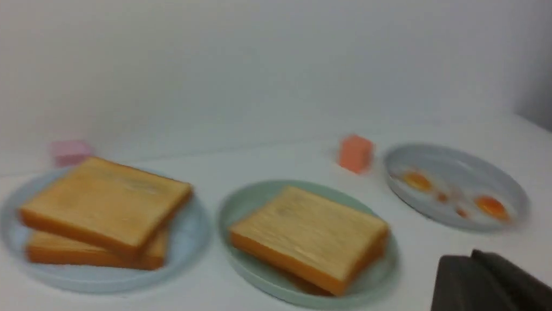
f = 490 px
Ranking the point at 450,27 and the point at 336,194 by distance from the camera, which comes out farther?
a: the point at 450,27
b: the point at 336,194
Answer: a
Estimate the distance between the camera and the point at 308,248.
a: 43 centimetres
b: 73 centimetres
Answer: a
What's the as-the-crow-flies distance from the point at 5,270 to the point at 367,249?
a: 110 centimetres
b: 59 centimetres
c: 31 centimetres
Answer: c
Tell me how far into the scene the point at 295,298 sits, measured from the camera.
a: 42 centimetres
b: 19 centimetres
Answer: a
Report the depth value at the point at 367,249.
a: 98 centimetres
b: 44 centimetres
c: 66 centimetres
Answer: b
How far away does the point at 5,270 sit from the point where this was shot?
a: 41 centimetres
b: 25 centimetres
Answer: a
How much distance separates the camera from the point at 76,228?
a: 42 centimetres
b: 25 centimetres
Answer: a
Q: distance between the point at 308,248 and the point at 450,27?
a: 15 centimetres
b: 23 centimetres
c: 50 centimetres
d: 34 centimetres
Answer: c
